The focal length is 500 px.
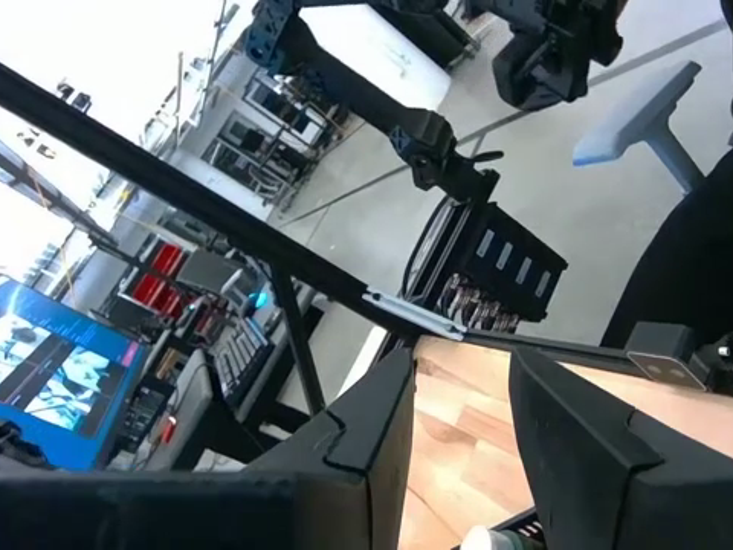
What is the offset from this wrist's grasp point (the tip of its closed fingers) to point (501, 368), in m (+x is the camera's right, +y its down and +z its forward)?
(0.124, 0.081, 0.413)

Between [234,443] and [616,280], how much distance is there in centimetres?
125.1

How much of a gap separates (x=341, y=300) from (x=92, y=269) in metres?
4.209

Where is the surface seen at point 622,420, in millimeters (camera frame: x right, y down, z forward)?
(37, 21, 68)

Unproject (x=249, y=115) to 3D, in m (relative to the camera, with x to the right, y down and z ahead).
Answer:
(-1.230, -1.704, 5.451)

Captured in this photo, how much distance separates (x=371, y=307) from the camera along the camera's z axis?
69.4 centimetres

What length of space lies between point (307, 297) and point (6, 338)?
0.642 metres

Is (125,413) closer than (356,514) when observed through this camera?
No

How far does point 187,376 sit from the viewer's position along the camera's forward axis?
1.401 m

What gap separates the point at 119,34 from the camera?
453.9 cm

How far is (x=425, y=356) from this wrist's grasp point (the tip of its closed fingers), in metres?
0.579

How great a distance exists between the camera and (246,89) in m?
5.386

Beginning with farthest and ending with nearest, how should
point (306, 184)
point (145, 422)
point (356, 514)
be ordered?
point (306, 184)
point (145, 422)
point (356, 514)

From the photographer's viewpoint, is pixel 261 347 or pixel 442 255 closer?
pixel 442 255

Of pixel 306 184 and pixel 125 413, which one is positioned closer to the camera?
pixel 125 413

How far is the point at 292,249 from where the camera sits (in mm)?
655

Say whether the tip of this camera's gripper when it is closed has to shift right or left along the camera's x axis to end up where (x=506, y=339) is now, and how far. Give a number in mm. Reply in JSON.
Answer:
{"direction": "right", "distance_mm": 135}

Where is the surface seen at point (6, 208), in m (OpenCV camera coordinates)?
(-2.564, -0.475, 3.816)

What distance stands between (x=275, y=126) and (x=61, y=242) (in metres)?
2.434

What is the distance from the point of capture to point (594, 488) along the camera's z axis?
65 mm

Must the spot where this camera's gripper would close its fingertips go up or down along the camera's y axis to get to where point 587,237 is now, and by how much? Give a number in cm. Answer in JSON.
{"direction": "up", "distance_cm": 16.2}

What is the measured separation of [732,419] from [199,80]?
5.362 meters

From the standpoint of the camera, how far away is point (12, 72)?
0.557 meters

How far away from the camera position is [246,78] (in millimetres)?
5331

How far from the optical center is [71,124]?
1.881 feet

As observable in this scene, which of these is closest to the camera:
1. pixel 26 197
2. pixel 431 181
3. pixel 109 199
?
pixel 431 181

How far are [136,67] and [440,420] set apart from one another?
200.81 inches
